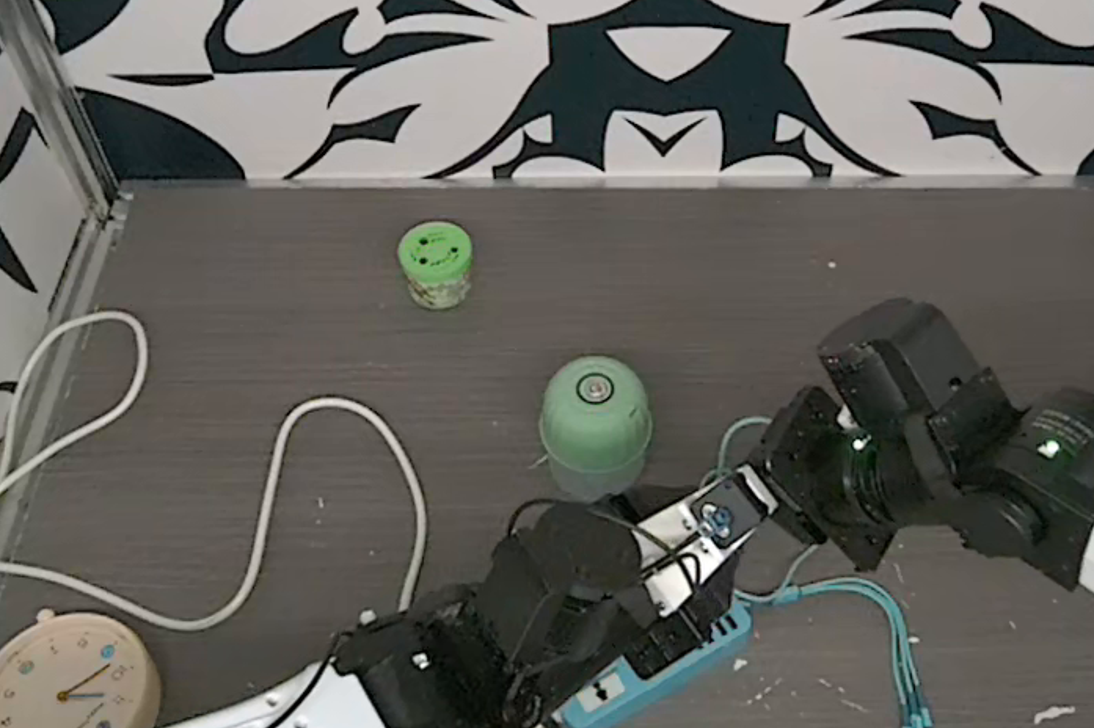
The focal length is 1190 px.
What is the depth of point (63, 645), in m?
0.886
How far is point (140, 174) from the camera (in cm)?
124.5
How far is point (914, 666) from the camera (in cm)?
89.9
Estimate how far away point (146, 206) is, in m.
1.224
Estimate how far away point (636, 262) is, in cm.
116.9
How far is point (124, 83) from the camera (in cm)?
114.2
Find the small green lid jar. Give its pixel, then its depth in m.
(433, 254), 1.098 m
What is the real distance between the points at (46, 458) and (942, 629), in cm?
75.4
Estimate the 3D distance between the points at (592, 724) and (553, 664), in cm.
28.9
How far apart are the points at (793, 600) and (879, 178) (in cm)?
51.6
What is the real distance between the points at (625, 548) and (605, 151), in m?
0.702
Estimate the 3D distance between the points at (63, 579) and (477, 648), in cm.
50.5
